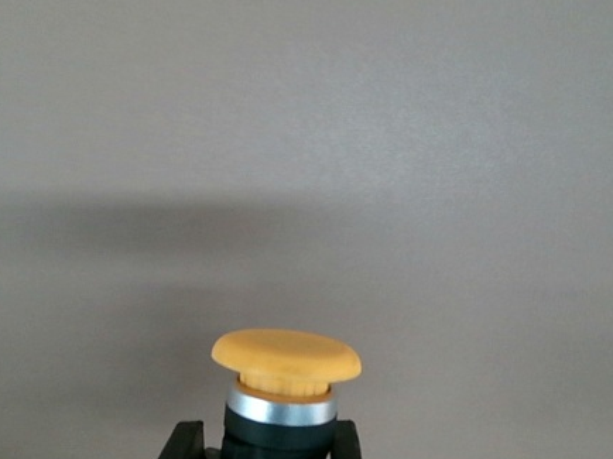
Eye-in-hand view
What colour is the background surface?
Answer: The background surface is grey.
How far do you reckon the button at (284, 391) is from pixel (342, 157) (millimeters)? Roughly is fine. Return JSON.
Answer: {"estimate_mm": 176}
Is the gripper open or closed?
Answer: The gripper looks closed or nearly closed, with its dark fingers on either side of the black base of the yellow-topped object.
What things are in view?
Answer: A yellow mushroom-shaped button with a silver ring and black base, dark gripper fingers, and a plain grey surface are in view.
